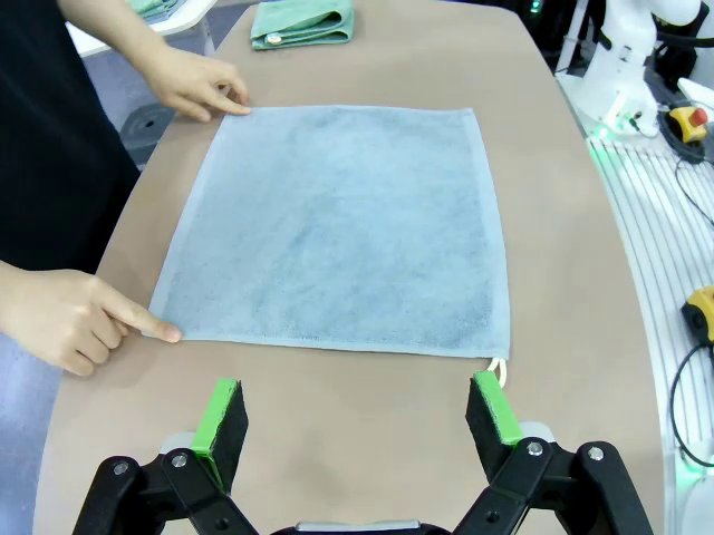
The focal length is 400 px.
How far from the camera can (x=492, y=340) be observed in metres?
0.345

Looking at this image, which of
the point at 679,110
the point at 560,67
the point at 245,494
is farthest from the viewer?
the point at 560,67

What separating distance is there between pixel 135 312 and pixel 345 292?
193 mm

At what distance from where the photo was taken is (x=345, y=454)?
301 mm

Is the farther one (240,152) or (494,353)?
(240,152)

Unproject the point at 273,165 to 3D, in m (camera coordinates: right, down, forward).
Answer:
(-0.097, -0.130, 0.465)

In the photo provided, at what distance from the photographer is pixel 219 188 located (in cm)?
45.0

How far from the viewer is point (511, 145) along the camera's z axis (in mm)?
475

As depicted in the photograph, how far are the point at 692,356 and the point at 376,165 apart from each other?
1.795 ft

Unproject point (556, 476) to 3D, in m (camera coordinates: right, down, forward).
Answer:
(0.052, 0.052, 0.087)

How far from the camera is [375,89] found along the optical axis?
540 millimetres

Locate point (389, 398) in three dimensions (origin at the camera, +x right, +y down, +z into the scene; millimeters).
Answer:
(28, 102, 323)

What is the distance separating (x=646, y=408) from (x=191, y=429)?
0.416 meters

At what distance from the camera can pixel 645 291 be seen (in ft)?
1.690

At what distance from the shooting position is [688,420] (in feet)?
1.321

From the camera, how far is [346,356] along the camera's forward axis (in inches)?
13.55

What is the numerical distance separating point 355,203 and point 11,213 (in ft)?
1.277

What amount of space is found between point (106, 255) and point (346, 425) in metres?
0.330

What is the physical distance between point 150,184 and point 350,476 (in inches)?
16.33

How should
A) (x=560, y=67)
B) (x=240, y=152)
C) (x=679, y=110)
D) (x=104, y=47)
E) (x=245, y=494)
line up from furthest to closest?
1. (x=560, y=67)
2. (x=104, y=47)
3. (x=679, y=110)
4. (x=240, y=152)
5. (x=245, y=494)

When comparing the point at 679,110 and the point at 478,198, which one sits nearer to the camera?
the point at 478,198

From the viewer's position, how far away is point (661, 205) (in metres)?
0.602
